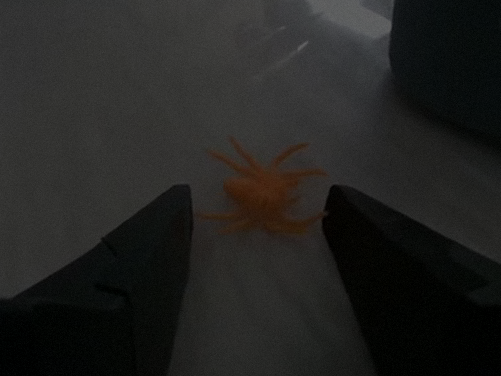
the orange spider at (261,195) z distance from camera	12 cm.
